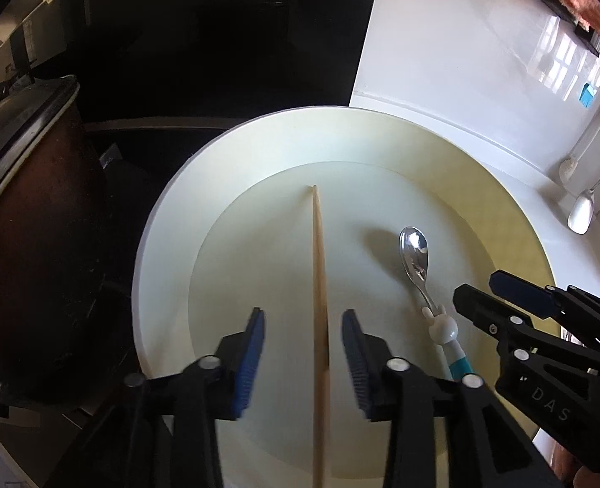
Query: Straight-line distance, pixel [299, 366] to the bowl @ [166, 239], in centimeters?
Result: The distance separating pixel [299, 366] and the bowl @ [166, 239] is roughly 10 cm.
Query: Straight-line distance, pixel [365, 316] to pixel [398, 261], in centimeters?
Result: The distance separating pixel [365, 316] and pixel [398, 261] is roughly 5 cm.
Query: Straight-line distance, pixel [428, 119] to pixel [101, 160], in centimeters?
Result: The distance separating pixel [428, 119] and pixel [101, 160] is roughly 41 cm.
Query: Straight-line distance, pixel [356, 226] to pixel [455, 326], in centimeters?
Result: The distance separating pixel [356, 226] and pixel [455, 326] is roughly 11 cm.
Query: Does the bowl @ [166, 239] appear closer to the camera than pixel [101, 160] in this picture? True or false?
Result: true
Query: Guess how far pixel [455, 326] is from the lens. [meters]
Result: The depth of pixel [455, 326] is 0.14 m.
